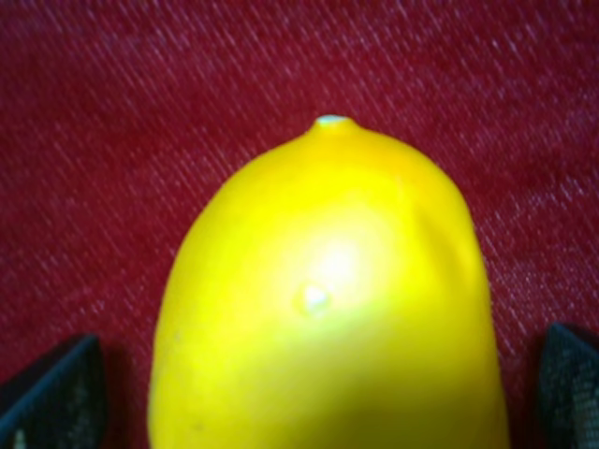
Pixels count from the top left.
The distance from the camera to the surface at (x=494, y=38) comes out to one hundred twenty-one millimetres.
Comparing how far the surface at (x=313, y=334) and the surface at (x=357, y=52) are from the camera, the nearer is the surface at (x=313, y=334).
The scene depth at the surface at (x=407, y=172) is eighty-four millimetres.
